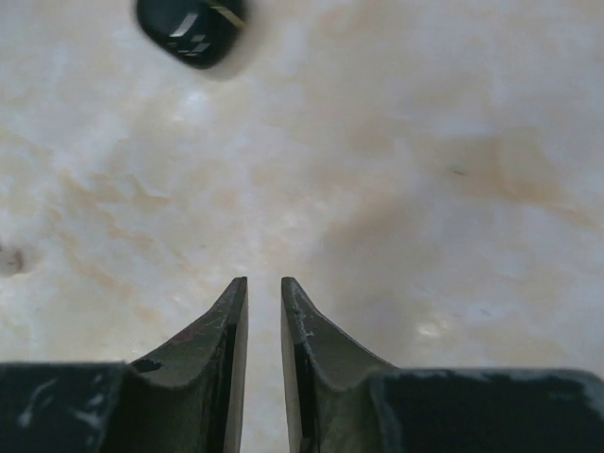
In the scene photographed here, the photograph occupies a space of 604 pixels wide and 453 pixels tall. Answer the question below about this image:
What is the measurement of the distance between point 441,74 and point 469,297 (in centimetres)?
10.2

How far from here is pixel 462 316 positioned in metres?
0.19

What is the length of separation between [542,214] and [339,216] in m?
0.09

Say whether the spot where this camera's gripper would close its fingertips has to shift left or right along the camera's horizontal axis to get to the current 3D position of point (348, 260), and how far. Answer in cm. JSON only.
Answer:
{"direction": "right", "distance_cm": 3.6}

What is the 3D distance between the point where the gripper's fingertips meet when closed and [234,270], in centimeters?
6.8

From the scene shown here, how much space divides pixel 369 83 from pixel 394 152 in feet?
0.11

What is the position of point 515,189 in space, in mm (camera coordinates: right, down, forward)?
(93, -16, 183)

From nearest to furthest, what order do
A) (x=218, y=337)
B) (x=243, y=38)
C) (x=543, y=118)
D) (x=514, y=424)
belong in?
(x=514, y=424) < (x=218, y=337) < (x=543, y=118) < (x=243, y=38)

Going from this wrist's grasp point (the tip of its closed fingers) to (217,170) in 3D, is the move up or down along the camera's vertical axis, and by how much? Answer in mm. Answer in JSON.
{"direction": "up", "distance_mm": 51}

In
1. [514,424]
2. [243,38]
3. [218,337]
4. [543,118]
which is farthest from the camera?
[243,38]

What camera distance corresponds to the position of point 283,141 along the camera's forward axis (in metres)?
0.20

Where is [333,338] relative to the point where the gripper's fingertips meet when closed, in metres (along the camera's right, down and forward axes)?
(0.020, 0.003, -0.058)

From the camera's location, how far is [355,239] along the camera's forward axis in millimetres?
199

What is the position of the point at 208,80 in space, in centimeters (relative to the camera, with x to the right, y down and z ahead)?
(-4.8, -7.4, 20.6)

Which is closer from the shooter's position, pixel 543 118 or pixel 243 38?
pixel 543 118

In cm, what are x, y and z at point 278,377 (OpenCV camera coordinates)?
(-1.2, 7.9, 21.2)

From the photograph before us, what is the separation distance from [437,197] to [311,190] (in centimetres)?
5.8

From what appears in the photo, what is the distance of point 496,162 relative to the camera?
184mm

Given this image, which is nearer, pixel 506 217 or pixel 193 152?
pixel 506 217

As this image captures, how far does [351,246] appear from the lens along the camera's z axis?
199mm

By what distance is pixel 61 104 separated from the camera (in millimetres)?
224

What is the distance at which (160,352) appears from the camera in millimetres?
80

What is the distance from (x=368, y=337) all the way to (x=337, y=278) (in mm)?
32

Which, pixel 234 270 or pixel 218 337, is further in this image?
pixel 234 270

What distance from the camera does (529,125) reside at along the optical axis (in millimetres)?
180

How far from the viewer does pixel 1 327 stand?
0.810 feet

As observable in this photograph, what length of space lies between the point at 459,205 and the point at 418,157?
28mm
